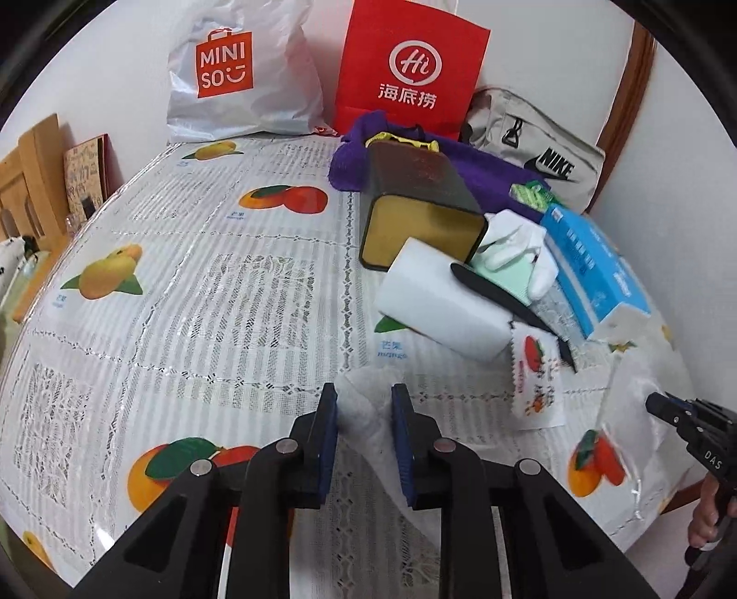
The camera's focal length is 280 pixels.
> How far apart are the crumpled white cloth at pixel (368, 414) and the blue tissue pack at pixel (594, 272) in real space, point to point?
24.3 centimetres
> What's the z-distance of the fruit-print counter at pixel (184, 276) from the camera?
16.6 centimetres
> Tell me how far it is between the tipped dark box at pixel (414, 202) and the white roll at pixel (438, 300).
6.2 centimetres
> Please verify whether the lens is less than 30 centimetres from the crumpled white cloth at pixel (368, 414). Return a boolean.
true
> I want to know how far the tipped dark box at pixel (414, 202) is from the camera.
15.9 centimetres
> From the camera, how far is the point at (412, 97)?
35.6 centimetres
> Estimate the depth separation of the point at (500, 134) relative to the blue tissue pack at pixel (594, 272).
19.4 centimetres
